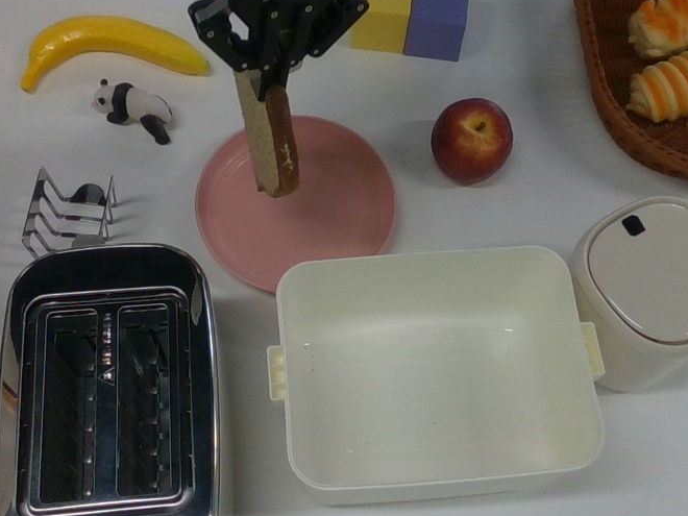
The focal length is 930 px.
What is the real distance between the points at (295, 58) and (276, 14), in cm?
6.4
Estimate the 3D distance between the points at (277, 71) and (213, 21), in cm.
8.7
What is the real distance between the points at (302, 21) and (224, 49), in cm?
5.8
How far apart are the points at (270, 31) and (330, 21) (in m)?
0.053
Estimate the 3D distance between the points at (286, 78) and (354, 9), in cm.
7.8
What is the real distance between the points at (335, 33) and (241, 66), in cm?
7.3
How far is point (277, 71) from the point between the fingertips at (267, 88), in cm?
2.5
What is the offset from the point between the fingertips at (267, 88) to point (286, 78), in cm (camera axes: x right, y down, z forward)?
1.6, -0.4, -1.9
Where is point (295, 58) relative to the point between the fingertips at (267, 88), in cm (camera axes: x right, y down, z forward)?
2.3, -1.5, -3.9
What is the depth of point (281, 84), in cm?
71.3
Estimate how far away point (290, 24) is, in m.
0.655
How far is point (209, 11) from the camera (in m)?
0.628
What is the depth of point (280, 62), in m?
0.696
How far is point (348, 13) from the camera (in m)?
0.667
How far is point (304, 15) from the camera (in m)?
0.639
